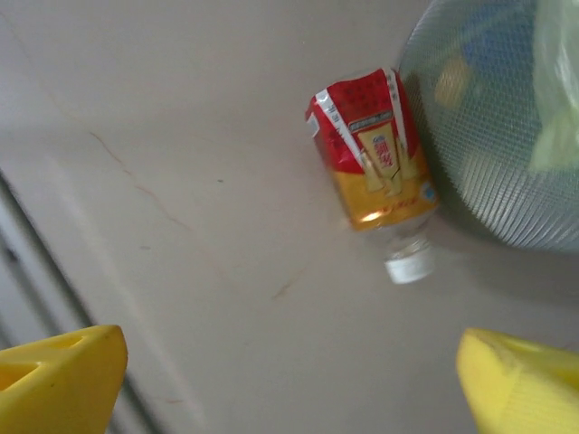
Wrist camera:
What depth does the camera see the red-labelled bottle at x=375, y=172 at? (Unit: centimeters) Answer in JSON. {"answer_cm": 20.4}
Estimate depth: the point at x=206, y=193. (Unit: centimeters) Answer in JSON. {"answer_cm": 24.8}
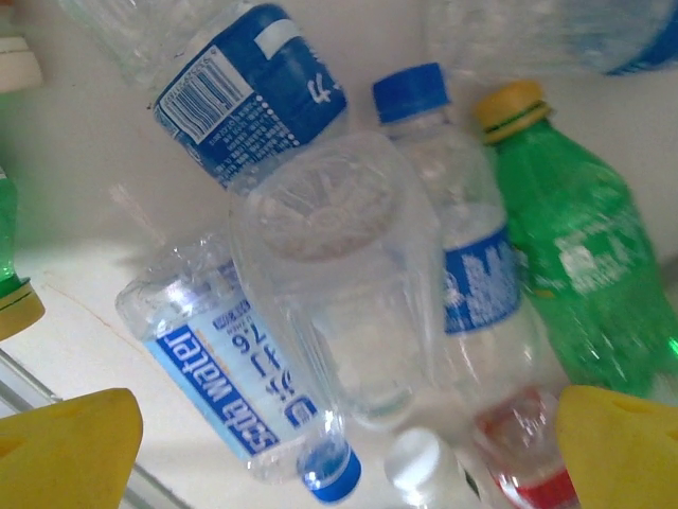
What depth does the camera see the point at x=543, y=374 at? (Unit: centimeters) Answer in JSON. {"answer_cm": 26.6}
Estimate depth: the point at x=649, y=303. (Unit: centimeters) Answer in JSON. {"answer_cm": 19.2}
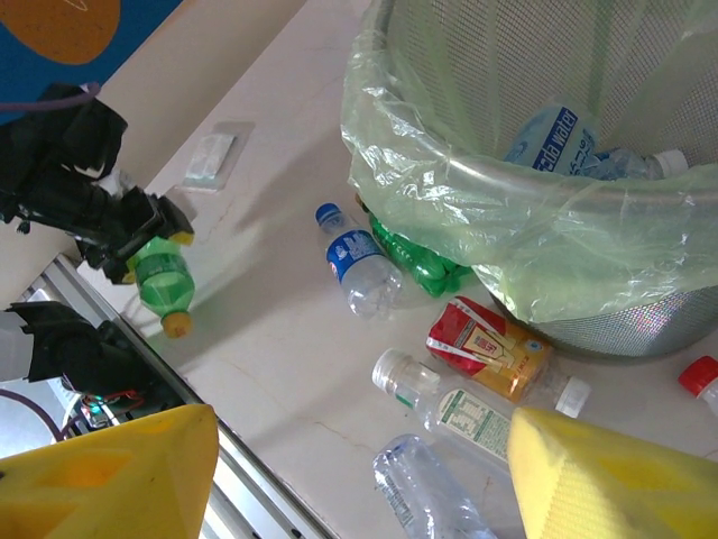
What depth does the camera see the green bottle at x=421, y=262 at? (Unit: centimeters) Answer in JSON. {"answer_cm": 42.9}
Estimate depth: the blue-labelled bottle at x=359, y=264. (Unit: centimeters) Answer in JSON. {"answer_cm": 44.4}
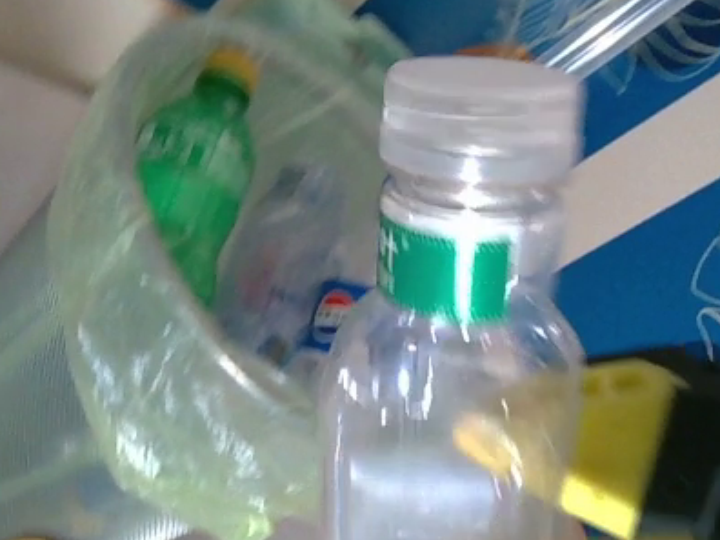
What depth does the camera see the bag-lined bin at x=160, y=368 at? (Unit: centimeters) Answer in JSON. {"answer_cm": 28.1}
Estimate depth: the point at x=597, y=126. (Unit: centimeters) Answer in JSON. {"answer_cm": 88.3}
